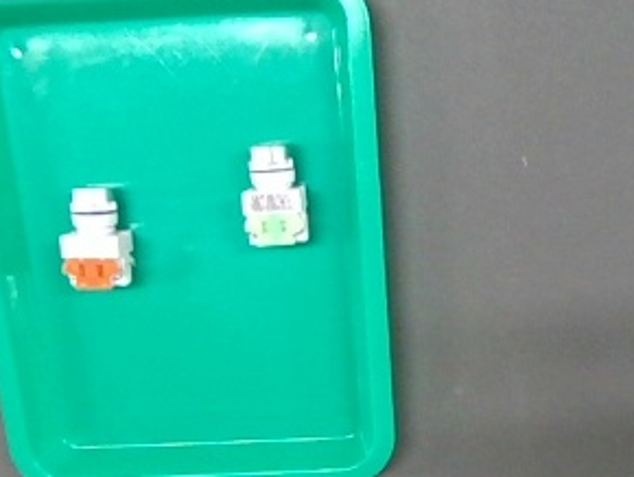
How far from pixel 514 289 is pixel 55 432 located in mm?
334

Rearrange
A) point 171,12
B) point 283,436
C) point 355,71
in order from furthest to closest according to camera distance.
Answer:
point 283,436 > point 171,12 > point 355,71

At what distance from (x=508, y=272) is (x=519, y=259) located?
0.011 m

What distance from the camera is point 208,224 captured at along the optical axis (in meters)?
0.576

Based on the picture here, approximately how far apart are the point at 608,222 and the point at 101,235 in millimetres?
327

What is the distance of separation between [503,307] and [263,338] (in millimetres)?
165

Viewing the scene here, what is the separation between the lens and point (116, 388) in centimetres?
60.2

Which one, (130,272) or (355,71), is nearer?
(355,71)

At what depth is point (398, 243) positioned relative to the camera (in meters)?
0.562

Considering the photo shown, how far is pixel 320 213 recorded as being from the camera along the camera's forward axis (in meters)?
0.565

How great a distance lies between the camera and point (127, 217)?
0.583m

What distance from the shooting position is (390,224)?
56.2 centimetres

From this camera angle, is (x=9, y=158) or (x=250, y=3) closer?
(x=250, y=3)

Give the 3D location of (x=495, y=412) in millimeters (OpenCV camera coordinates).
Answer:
(124, 121, 571)

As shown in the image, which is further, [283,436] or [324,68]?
[283,436]

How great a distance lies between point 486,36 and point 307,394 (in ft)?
0.865

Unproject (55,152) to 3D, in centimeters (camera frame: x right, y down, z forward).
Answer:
(-16.7, -5.4, 58.2)

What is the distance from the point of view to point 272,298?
0.578 meters

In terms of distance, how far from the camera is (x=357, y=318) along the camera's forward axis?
0.556 m

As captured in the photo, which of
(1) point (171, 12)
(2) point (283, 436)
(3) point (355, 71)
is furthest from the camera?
(2) point (283, 436)

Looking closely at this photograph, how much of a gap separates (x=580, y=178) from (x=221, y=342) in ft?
0.864

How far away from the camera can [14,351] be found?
58.1cm

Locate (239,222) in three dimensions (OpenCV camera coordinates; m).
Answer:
(-0.050, -0.009, 0.573)
